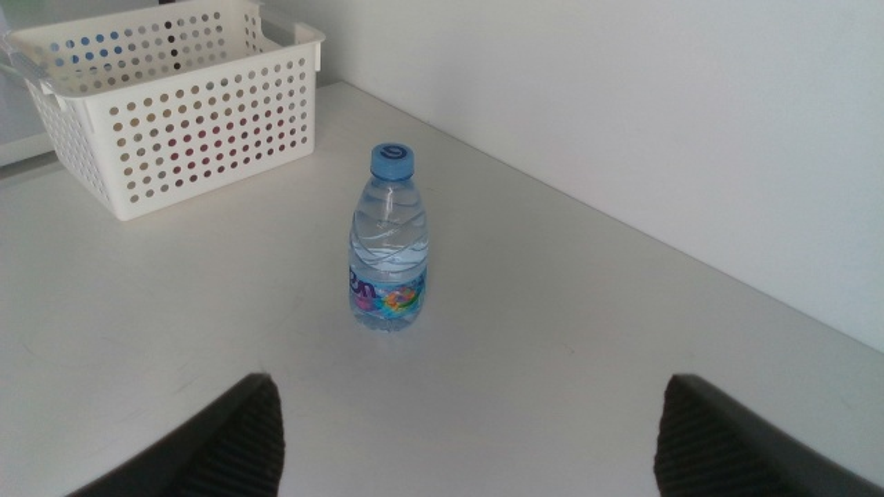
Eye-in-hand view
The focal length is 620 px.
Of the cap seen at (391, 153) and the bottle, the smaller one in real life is the cap.
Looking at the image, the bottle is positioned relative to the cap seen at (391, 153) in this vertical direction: down.
